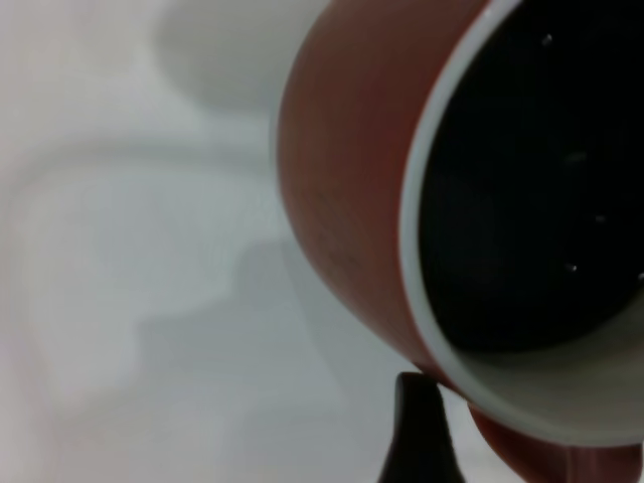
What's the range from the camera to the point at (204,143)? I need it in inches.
6.6 in
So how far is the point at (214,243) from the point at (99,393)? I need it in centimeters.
5.6 cm
